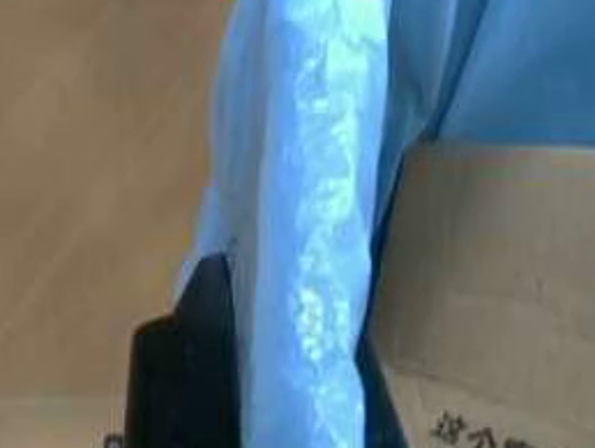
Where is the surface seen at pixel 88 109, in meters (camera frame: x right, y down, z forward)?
(-0.252, -0.104, 0.892)

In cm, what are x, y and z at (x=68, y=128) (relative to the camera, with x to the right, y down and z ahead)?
(-27.3, -8.6, 87.4)

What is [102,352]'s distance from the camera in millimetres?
794

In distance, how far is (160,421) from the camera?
101 mm

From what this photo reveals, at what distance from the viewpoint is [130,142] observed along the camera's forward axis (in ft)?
2.928

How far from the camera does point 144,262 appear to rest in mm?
846

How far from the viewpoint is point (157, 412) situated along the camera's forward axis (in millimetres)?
102

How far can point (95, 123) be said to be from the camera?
0.888 m

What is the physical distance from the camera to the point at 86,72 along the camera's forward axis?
0.908 meters

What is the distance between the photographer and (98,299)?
814 millimetres

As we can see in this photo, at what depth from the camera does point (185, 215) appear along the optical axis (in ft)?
2.892
